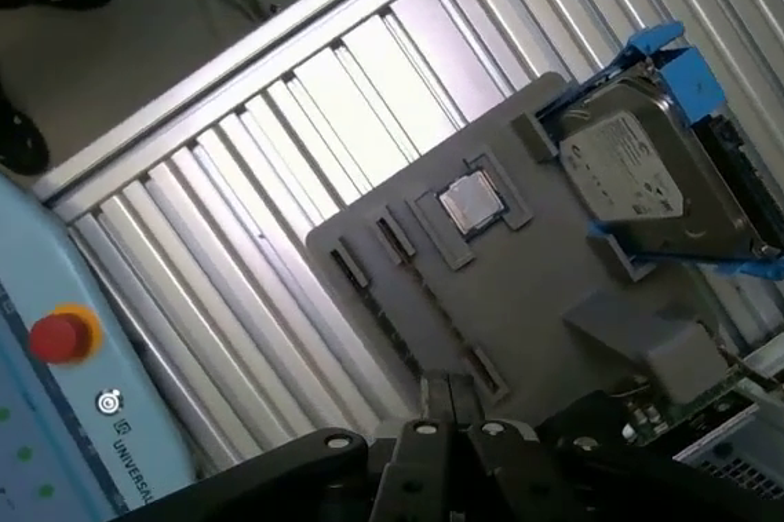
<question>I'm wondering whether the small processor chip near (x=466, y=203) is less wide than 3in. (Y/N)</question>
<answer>Y.</answer>
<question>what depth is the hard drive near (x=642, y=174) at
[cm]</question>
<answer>27cm.</answer>
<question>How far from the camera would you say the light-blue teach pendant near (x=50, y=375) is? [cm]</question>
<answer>34cm.</answer>
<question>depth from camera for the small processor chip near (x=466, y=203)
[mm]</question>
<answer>355mm.</answer>
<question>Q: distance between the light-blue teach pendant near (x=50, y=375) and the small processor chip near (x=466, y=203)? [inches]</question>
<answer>11in.</answer>
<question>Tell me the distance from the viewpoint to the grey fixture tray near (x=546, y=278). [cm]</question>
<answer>37cm.</answer>
